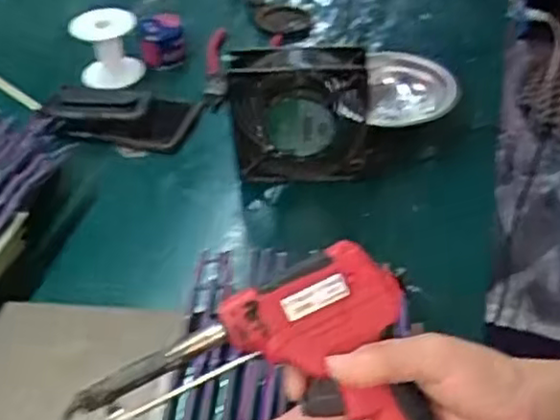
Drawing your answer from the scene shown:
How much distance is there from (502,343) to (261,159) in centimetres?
45.6

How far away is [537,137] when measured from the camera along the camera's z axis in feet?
3.713

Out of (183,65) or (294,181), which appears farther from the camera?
(183,65)

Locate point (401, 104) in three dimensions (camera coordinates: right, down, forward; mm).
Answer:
(126, -110, 702)

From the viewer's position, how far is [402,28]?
33.52 inches

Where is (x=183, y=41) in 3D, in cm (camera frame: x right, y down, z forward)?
(-11.2, -19.6, 78.3)

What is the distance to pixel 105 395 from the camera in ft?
1.157

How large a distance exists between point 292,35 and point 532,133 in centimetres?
49.4

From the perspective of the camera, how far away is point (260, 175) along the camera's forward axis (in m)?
0.623

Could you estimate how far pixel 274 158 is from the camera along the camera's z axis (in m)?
0.612

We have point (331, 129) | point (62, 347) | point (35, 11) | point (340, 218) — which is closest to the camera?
point (62, 347)

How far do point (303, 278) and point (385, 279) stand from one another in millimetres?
43

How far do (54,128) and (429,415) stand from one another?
0.447 metres

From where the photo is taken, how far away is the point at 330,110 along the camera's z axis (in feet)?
1.913

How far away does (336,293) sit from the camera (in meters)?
0.350

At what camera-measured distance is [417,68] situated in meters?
0.722

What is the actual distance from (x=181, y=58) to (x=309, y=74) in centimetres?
27.3

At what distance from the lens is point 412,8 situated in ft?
2.927

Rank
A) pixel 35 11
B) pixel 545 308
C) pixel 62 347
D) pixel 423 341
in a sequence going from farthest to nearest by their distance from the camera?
1. pixel 35 11
2. pixel 545 308
3. pixel 62 347
4. pixel 423 341

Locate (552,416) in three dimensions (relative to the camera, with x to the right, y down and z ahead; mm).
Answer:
(142, 108, 350)

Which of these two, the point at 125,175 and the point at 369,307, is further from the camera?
the point at 125,175

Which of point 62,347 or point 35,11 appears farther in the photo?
point 35,11

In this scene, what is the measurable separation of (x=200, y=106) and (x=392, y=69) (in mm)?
209
